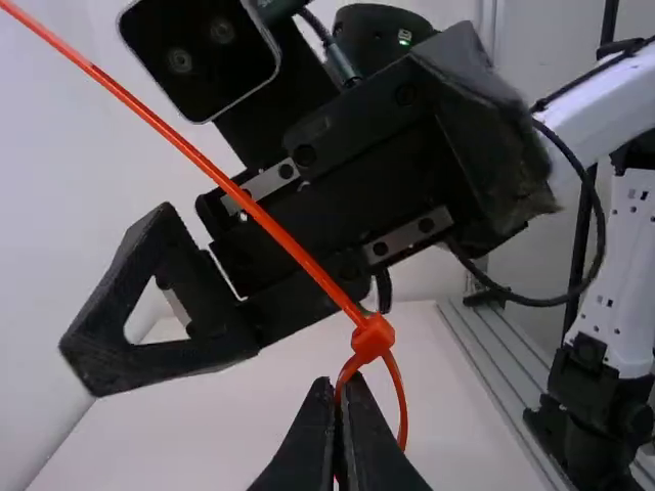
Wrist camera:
In this image, the spot at pixel column 90, row 186 is behind the spot at pixel column 624, row 299 by roughly 39.2 centimetres.
Comparing the spot at pixel column 304, row 178 with the spot at pixel column 85, row 459, the nearer to the camera is the spot at pixel column 304, row 178.
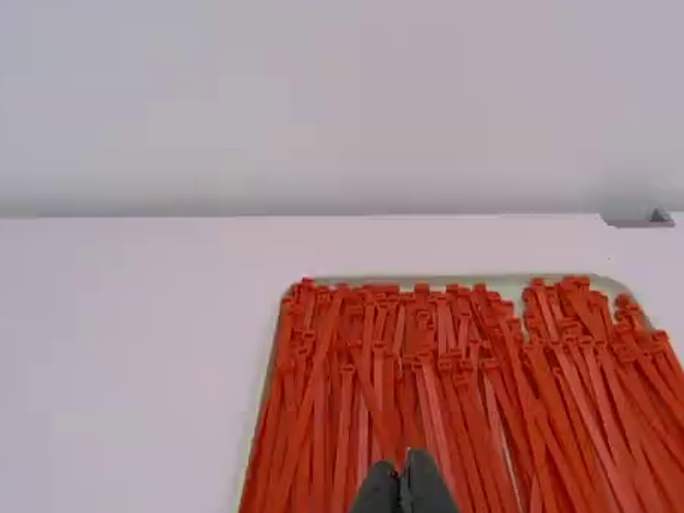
In this image, the spot at pixel column 418, row 281 is behind the spot at pixel column 190, row 492 by roughly 15.1 centimetres.
Comparing the spot at pixel column 45, row 295 with the spot at pixel column 304, row 231, the nearer to the camera is the spot at pixel column 45, row 295.
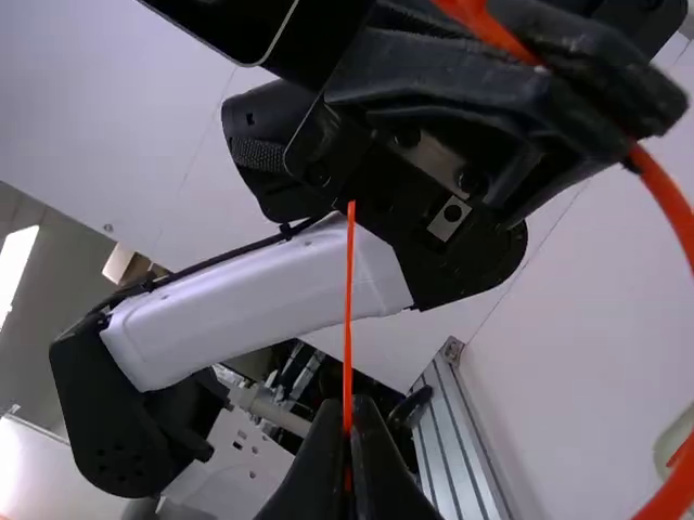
In this image, the spot at pixel column 37, row 235 is behind the spot at pixel column 449, row 321 by roughly 181.0 centimetres.
Comparing the spot at pixel column 175, row 244 with the spot at pixel column 643, row 259, the nearer to the camera is the spot at pixel column 643, row 259.
